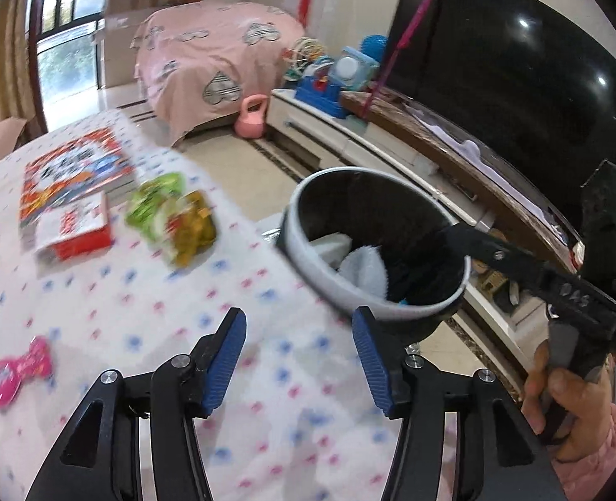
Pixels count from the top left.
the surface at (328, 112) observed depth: 102.0 centimetres
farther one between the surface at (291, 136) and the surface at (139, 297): the surface at (291, 136)
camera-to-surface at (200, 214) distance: 19.0 centimetres
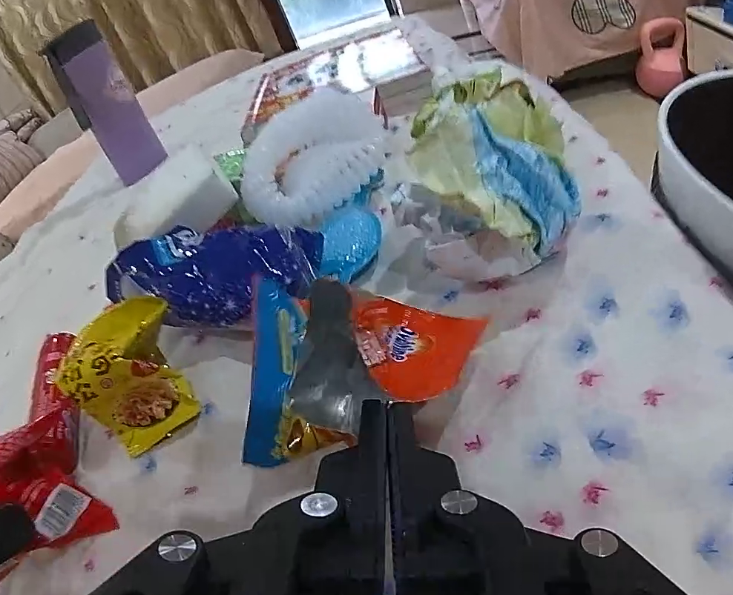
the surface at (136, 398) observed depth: 17.8 centimetres
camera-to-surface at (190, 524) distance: 14.8 centimetres
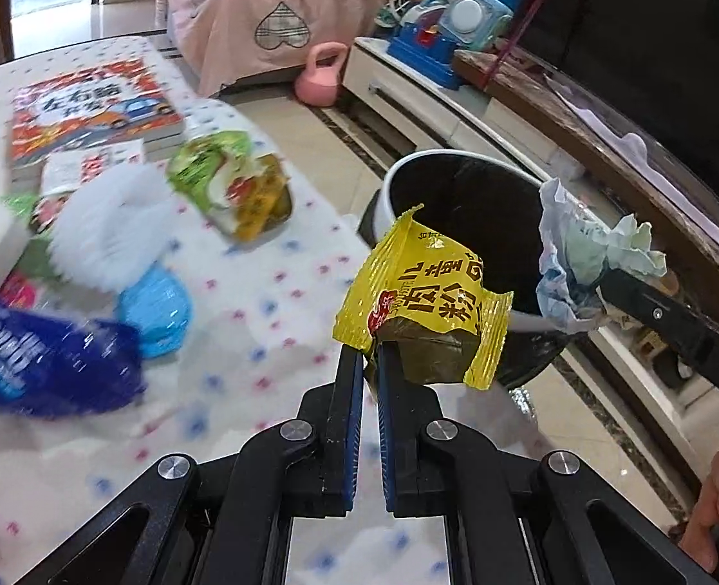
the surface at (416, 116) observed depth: 112.4 centimetres
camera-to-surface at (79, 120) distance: 26.1 centimetres
